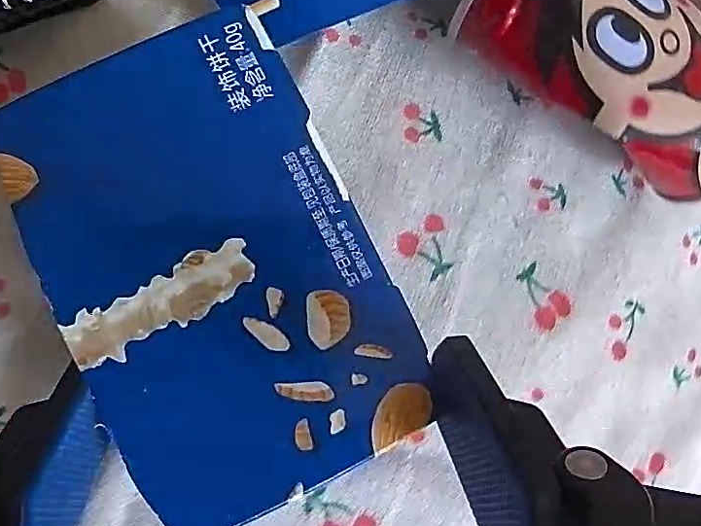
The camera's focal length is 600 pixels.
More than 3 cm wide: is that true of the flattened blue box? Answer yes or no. yes
